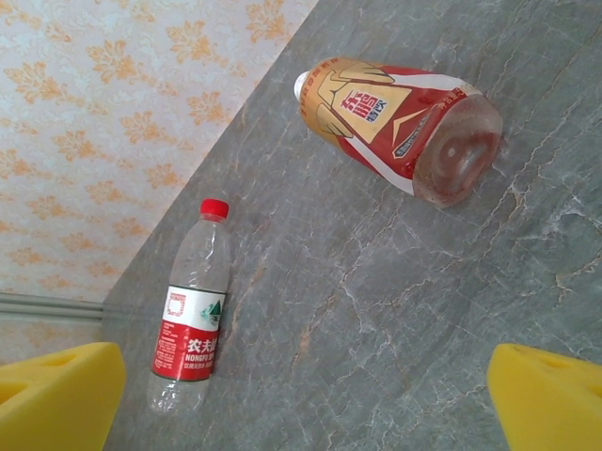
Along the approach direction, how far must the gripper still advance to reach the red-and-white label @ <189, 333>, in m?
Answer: 0.213
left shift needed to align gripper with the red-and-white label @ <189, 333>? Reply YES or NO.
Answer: YES
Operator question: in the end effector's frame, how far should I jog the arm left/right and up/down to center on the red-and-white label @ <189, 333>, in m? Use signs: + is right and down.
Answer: [-0.116, 0.188]
